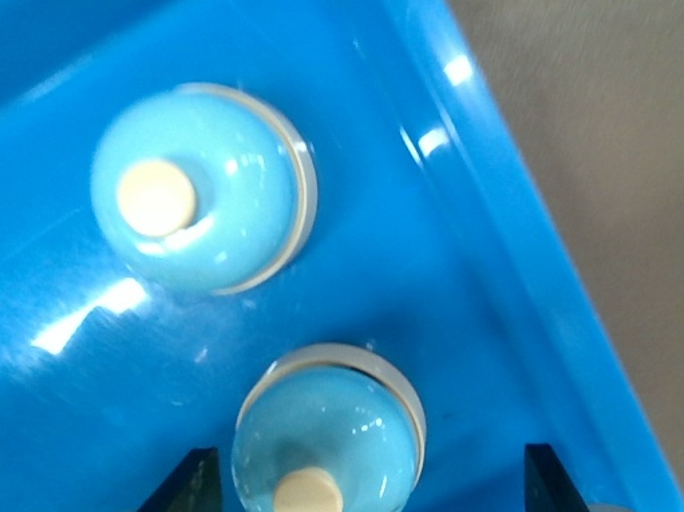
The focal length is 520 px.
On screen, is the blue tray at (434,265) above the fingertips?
Yes

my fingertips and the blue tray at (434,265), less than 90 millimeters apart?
Yes

